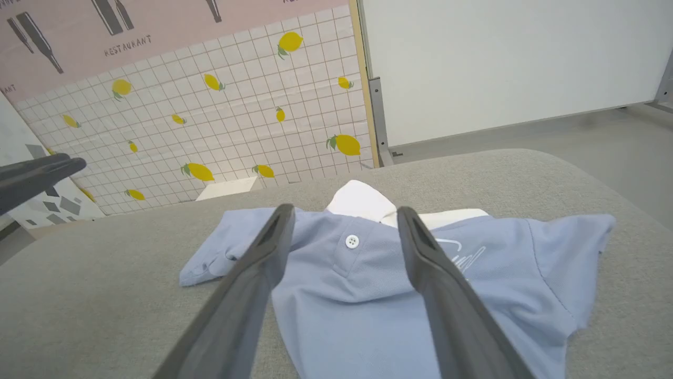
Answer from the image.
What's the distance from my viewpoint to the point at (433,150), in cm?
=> 113.2 cm from the camera.
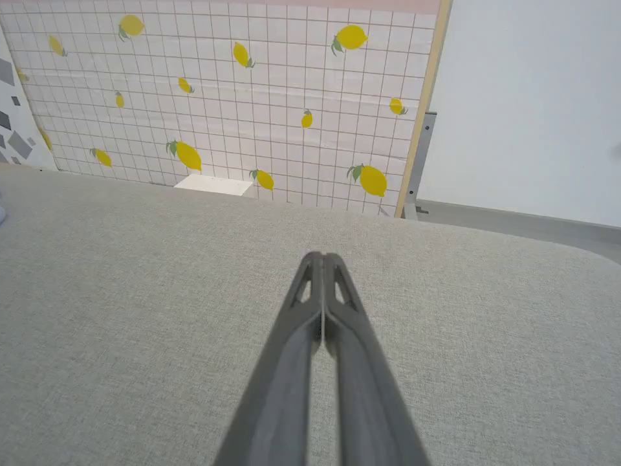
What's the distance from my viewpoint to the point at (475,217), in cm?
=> 110.6 cm from the camera.
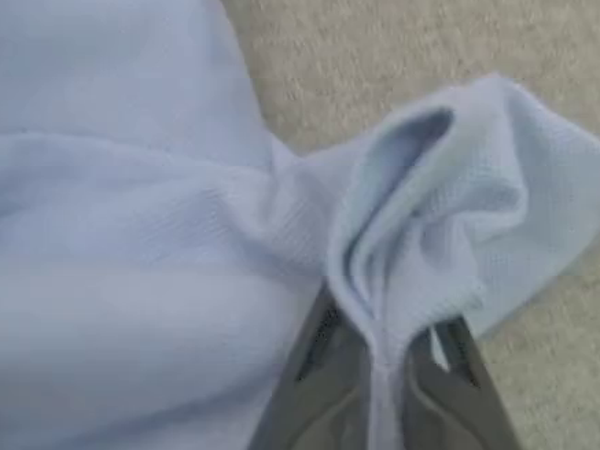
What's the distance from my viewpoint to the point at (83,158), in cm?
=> 13.2 cm from the camera.
